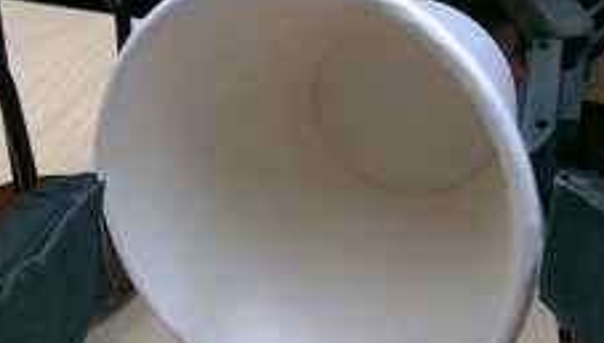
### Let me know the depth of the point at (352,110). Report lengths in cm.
14.5 centimeters

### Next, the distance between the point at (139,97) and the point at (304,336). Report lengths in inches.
2.4 inches

